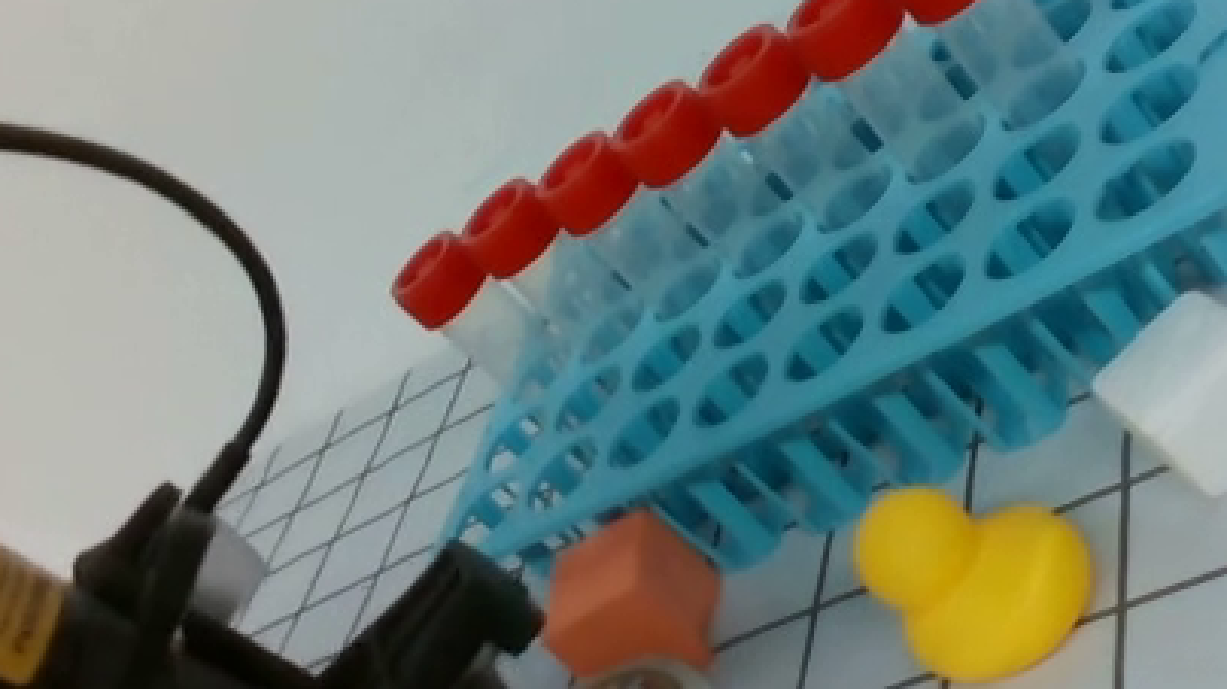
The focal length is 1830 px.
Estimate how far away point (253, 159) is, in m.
0.732
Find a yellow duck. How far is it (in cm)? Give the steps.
Location: (997, 587)
Edges: (856, 570), (1081, 608)
Apparent size = sqrt((1081 - 856)**2 + (608 - 570)**2) = 228 px
Real size ~ 4.9 cm
Distance from the camera = focal length * real size / apparent size = 1830 * 4.9 / 228 = 39.3 cm
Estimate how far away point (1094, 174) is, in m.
0.428
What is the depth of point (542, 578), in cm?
52.8
